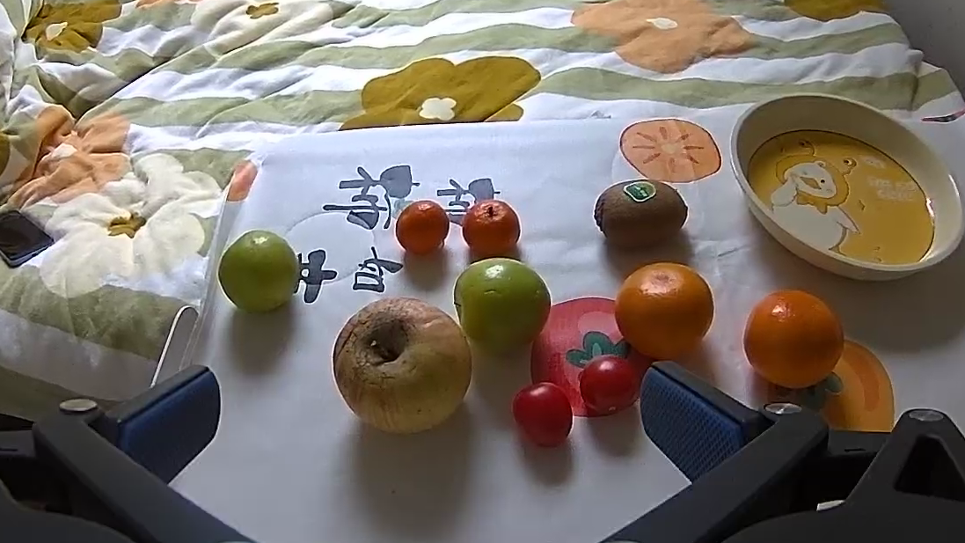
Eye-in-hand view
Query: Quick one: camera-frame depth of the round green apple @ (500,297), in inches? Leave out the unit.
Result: 14.3
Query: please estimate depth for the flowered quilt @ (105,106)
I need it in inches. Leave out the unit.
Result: 41.1
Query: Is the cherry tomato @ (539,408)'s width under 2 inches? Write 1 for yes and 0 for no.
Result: 1
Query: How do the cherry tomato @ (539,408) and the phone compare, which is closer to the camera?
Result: cherry tomato
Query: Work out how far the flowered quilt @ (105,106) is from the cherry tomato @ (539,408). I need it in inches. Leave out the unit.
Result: 39.1
